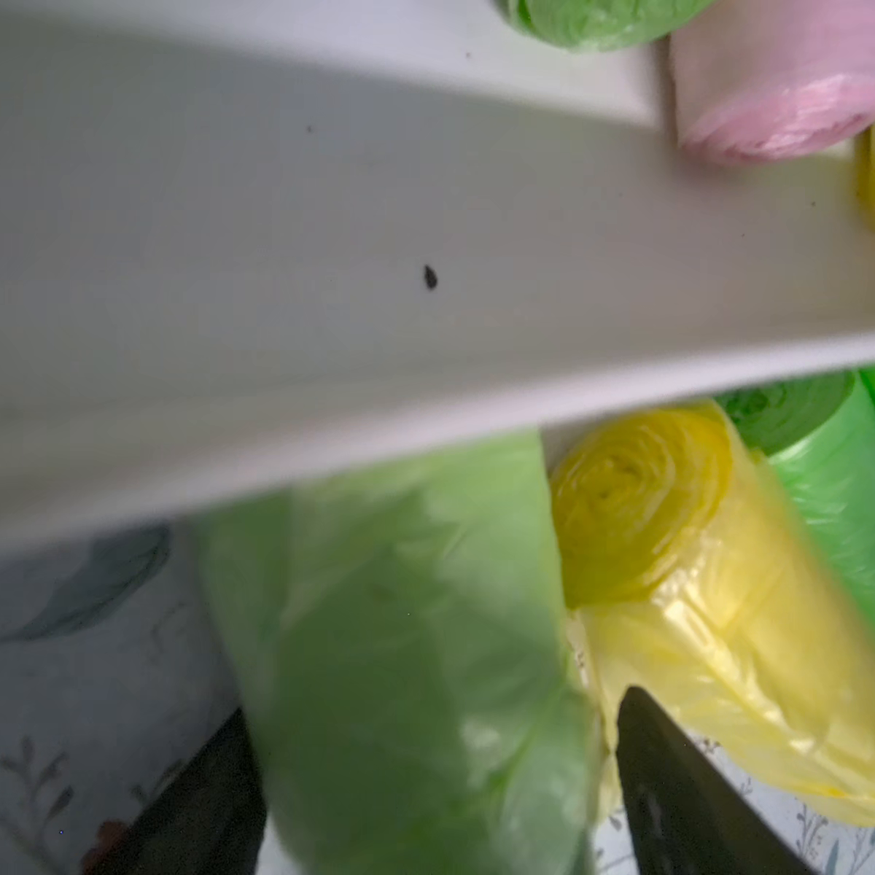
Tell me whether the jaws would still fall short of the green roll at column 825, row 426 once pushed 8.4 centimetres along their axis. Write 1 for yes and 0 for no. 0
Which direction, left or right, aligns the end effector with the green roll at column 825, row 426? right
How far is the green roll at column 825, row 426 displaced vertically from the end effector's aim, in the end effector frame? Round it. up 4 centimetres
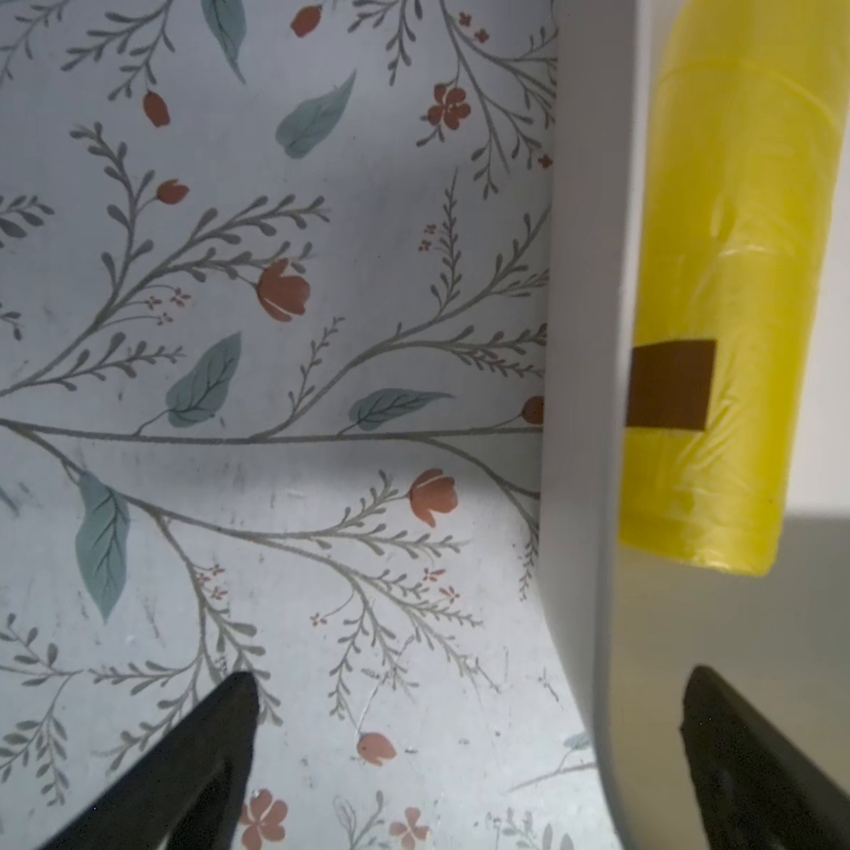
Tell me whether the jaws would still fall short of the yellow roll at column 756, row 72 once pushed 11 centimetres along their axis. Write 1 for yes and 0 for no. 0
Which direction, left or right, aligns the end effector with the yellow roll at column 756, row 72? right
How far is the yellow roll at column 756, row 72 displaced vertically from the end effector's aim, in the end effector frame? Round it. up 11 centimetres
